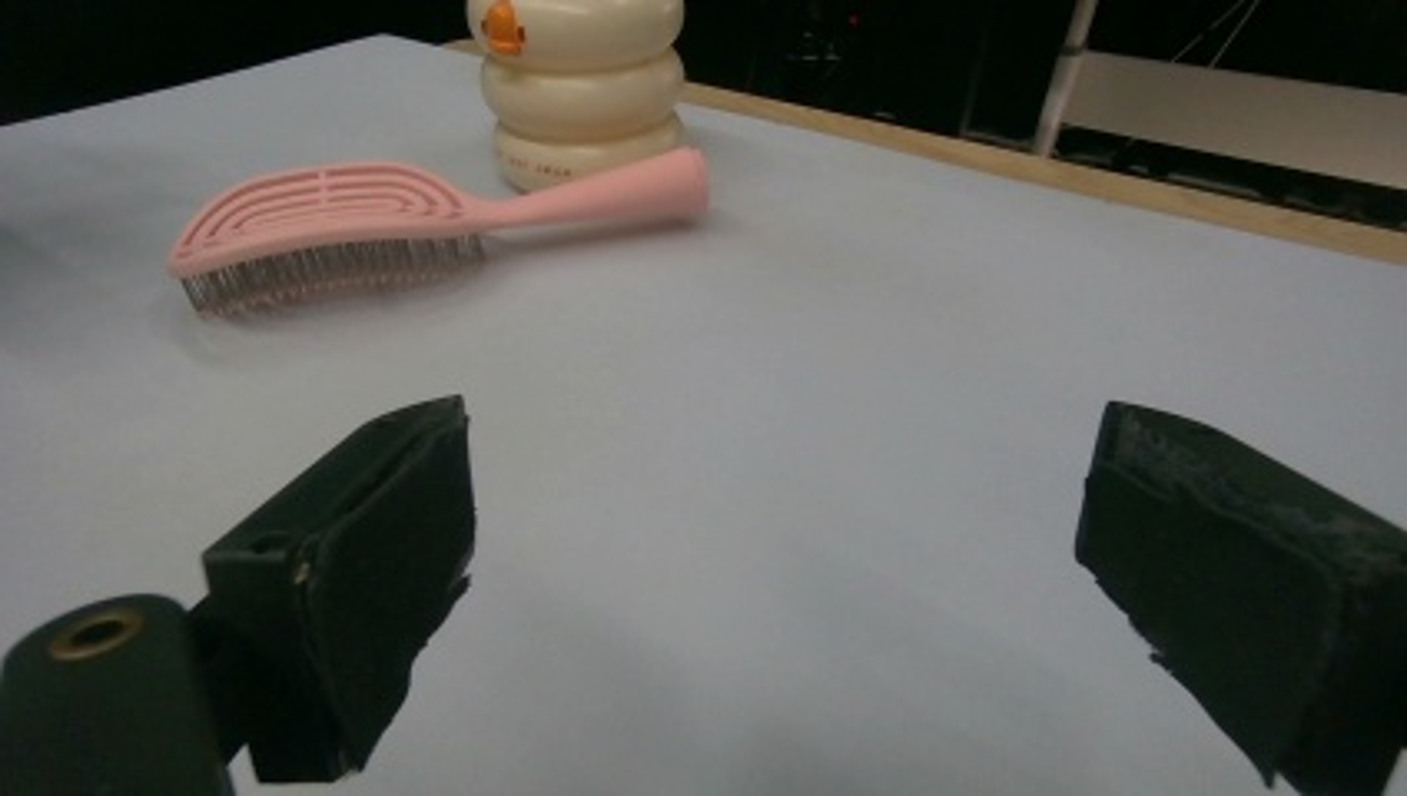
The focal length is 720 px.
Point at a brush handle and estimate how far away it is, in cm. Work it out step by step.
Position in the image: (658, 187)
Endpoints: (476, 208), (703, 179)
Size in pixels = sqrt((703 - 476)^2 + (208 - 179)^2) = 229 px
Physical size ≈ 10.1 cm
Distance = focal length * physical size / size in pixels = 720 * 10.1 / 229 = 31.8 cm
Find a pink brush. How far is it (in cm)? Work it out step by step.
Position in the image: (350, 223)
Endpoints: (172, 257), (705, 167)
Size in pixels = sqrt((705 - 172)^2 + (257 - 167)^2) = 541 px
Physical size ≈ 21.9 cm
Distance = focal length * physical size / size in pixels = 720 * 21.9 / 541 = 29.1 cm
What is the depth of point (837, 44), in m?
1.810
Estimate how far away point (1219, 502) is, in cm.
6.8
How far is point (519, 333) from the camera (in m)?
0.283
